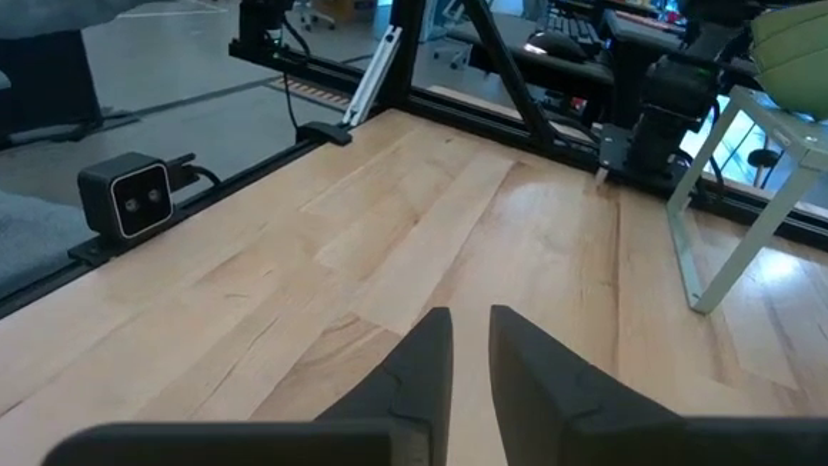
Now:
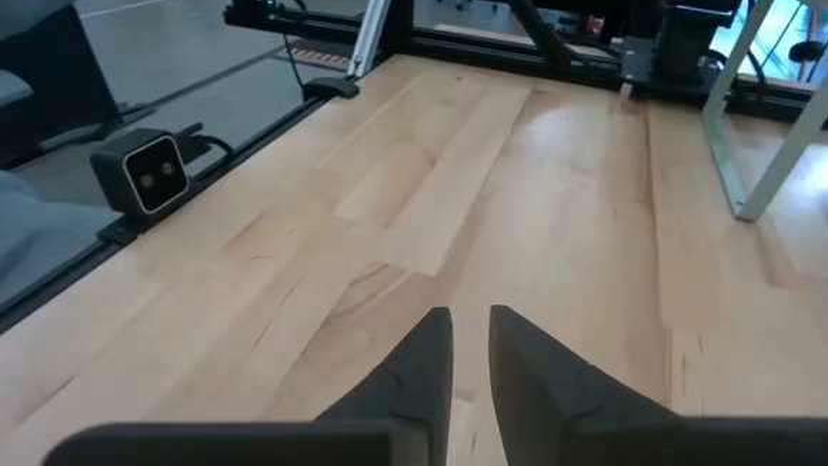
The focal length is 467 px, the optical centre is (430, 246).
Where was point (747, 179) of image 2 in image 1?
[703, 273]
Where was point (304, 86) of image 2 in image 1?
[298, 128]
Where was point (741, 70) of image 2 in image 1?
[704, 170]
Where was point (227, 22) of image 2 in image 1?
[231, 53]
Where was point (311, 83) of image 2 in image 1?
[306, 126]
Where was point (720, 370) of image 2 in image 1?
hidden
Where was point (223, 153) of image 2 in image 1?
[210, 184]
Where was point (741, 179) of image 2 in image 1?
[698, 273]
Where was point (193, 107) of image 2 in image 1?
[179, 123]
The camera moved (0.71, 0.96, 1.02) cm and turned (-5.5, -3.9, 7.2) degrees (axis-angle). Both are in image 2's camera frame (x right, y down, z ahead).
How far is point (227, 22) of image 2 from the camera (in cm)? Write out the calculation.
In image 1: (231, 53)
Lens distortion: small
Corrected for the turn = (231, 53) rotated by (5.5, 3.9, -7.2) degrees = (235, 30)
Disparity in x = 235 - 227 = 8 px, too small to triangulate
Estimated depth ≈ 69.0 cm
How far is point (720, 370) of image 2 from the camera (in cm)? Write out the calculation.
In image 1: hidden, so can't triangulate
Estimated depth ≈ 25.1 cm
